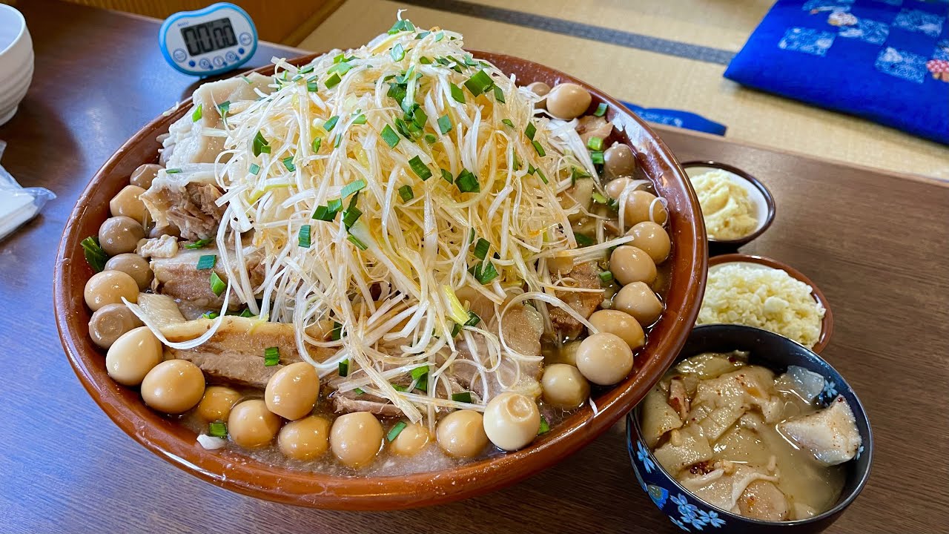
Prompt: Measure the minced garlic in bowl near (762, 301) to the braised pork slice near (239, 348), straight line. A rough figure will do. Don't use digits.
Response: Fourteen inches

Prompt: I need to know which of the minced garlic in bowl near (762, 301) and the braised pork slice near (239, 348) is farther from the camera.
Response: The minced garlic in bowl

